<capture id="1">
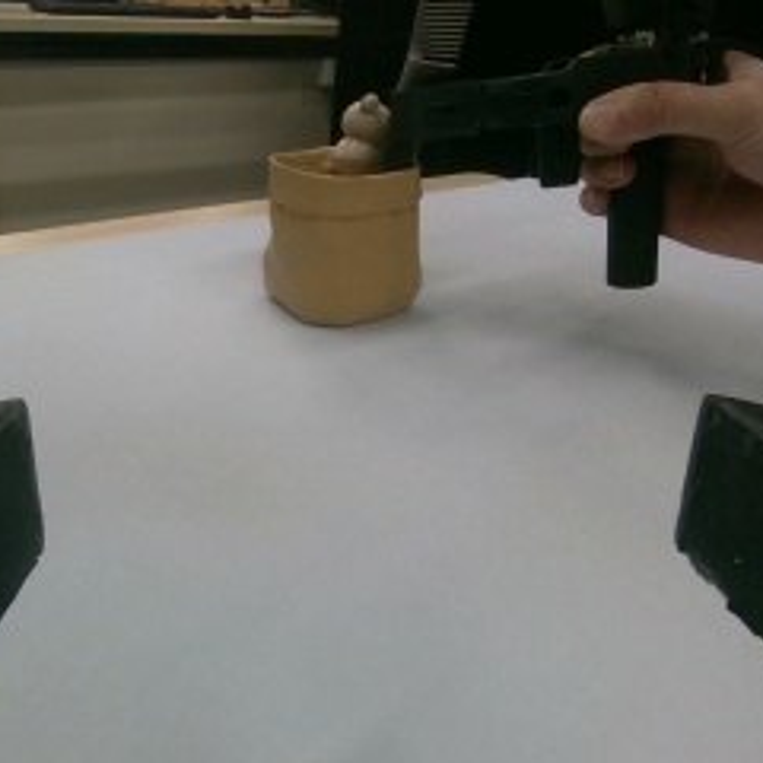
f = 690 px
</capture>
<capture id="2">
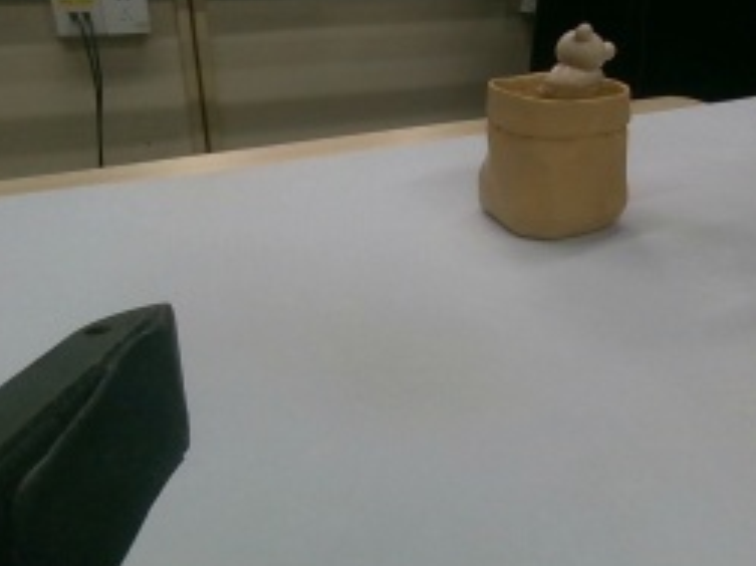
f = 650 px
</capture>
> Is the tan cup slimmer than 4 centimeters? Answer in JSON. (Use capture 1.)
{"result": false}
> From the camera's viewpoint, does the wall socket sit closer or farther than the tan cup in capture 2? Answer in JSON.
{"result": "farther"}
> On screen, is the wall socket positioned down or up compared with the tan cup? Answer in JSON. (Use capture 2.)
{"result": "up"}
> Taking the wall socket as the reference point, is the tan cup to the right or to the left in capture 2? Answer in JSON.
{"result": "right"}
